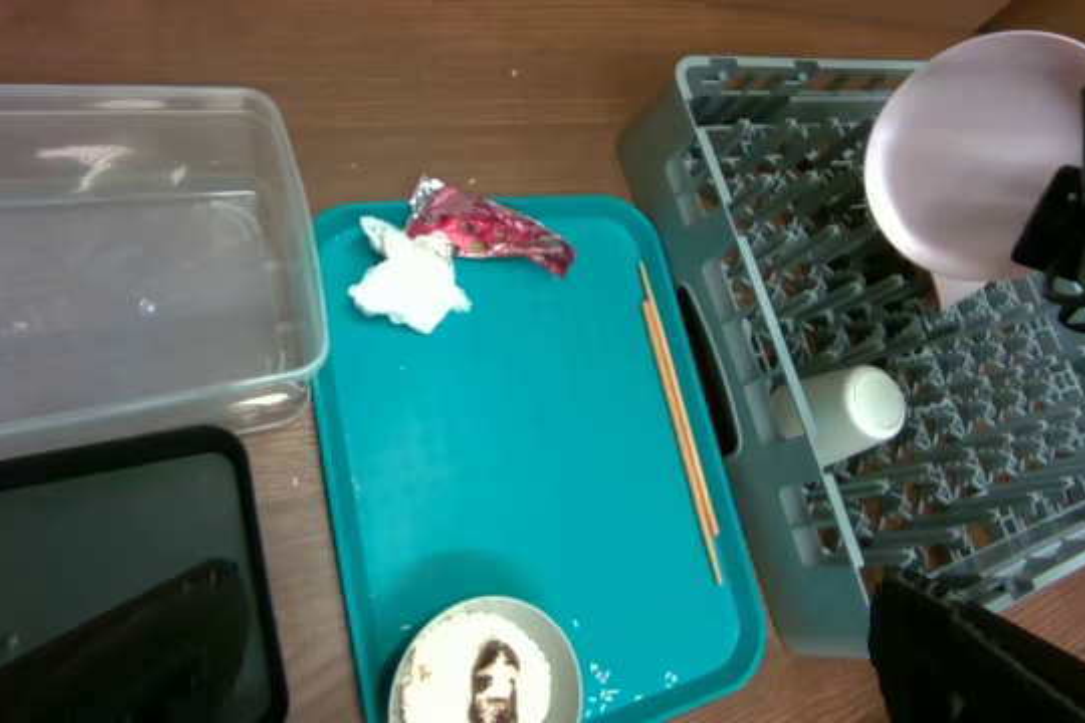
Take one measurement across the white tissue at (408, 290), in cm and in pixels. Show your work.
Physical span ~ 6.8 cm
Endpoints: (400, 325), (422, 235)
Apparent span = sqrt((422 - 400)**2 + (325 - 235)**2) = 93 px
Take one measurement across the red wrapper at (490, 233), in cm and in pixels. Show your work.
Physical span ~ 13.5 cm
Endpoints: (410, 202), (569, 265)
Apparent span = sqrt((569 - 410)**2 + (265 - 202)**2) = 171 px
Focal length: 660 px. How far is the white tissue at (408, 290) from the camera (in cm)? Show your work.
Depth = focal length * physical span / apparent span = 660 * 6.8 / 93 = 48.3 cm
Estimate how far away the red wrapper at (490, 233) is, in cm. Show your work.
Depth = focal length * physical span / apparent span = 660 * 13.5 / 171 = 52.1 cm
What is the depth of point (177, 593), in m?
0.079
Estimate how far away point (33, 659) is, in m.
0.063
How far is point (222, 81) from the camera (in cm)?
49.8
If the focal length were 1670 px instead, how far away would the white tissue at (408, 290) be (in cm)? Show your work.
Depth = focal length * physical span / apparent span = 1670 * 6.8 / 93 = 122.1 cm
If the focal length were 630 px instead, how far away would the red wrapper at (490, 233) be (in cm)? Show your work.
Depth = focal length * physical span / apparent span = 630 * 13.5 / 171 = 49.7 cm
